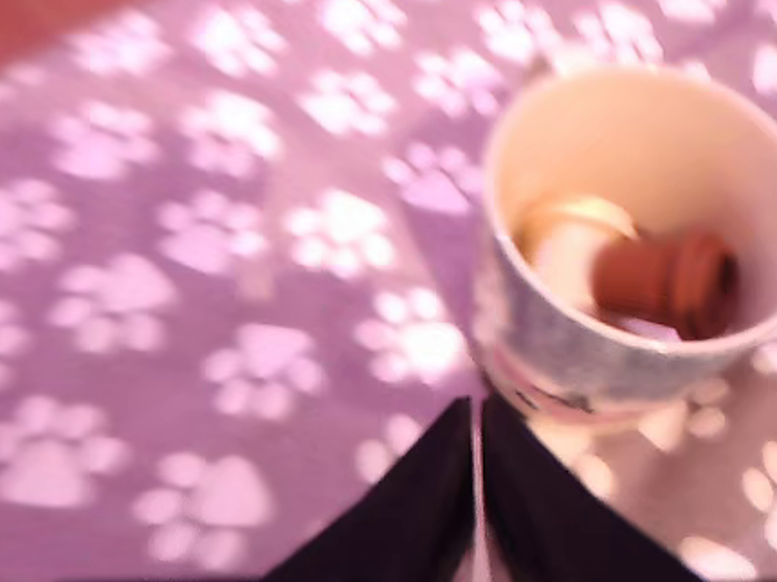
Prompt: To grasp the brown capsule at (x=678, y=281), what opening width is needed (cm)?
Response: approximately 2.4 centimetres

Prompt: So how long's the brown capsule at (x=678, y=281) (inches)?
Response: approximately 1.5 inches

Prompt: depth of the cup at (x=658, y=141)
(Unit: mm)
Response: approximately 230 millimetres

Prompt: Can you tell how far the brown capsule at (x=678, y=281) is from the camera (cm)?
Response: approximately 21.0 centimetres

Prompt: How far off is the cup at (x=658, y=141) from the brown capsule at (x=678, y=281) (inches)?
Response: approximately 1.7 inches

